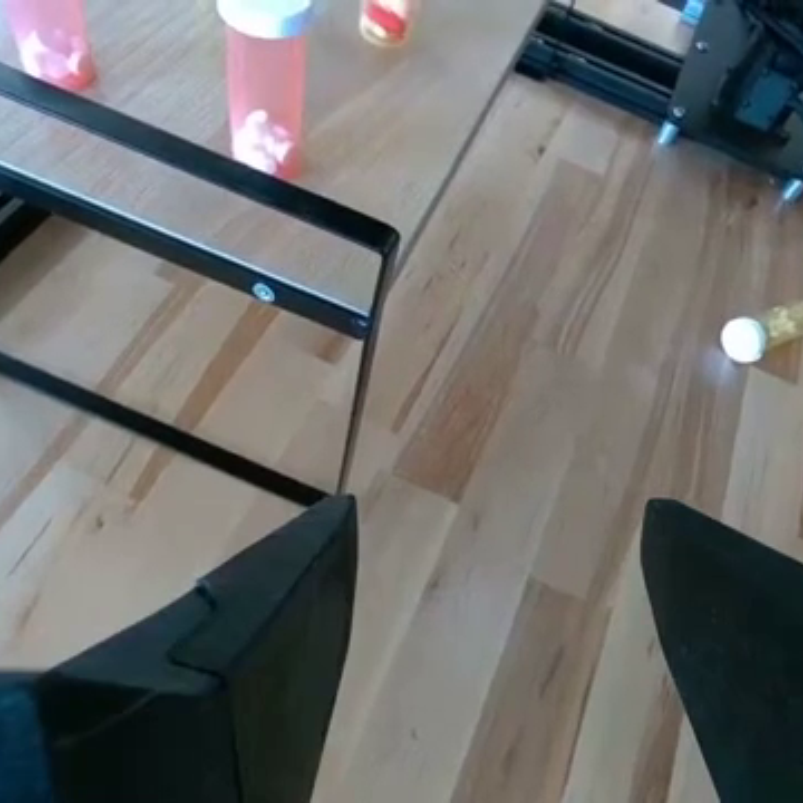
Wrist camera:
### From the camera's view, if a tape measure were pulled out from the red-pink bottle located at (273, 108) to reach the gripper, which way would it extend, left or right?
Right.

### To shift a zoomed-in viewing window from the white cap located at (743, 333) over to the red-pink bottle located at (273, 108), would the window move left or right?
Left.

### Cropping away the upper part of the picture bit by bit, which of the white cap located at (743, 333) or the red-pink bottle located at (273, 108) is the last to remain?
The white cap.

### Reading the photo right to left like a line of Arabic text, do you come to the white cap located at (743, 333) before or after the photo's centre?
Before.

